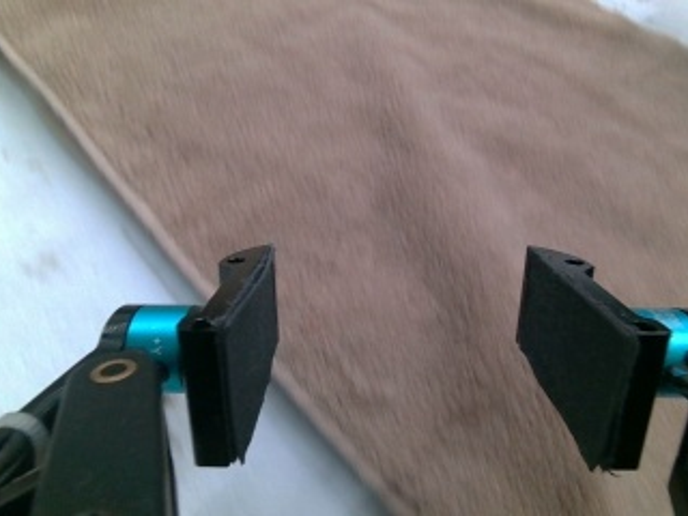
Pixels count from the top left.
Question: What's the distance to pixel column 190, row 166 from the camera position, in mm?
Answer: It's 206 millimeters away.

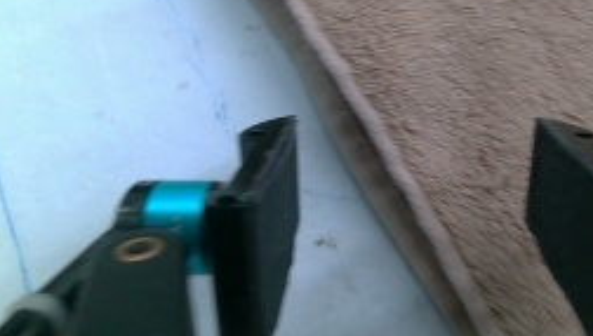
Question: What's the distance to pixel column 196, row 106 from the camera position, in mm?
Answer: It's 137 millimeters away.

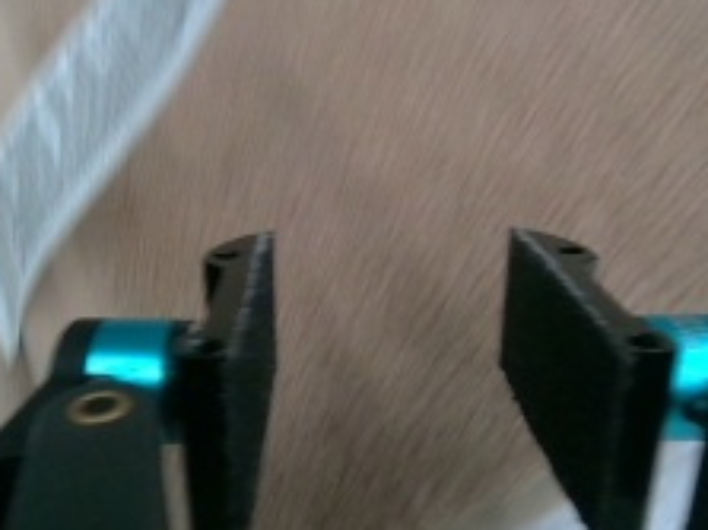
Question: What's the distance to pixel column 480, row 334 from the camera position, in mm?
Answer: It's 134 millimeters away.

